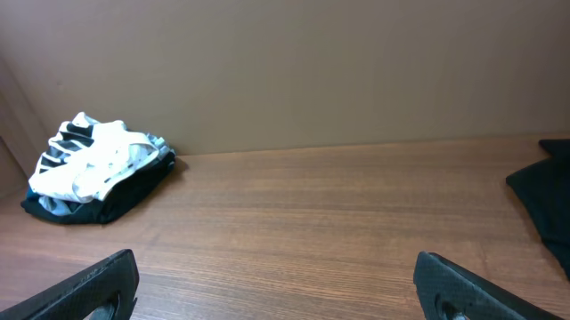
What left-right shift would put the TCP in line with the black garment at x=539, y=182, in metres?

right: 0.339

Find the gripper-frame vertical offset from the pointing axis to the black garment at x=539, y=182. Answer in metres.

down: 0.114

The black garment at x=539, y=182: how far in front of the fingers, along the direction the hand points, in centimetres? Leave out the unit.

26.3

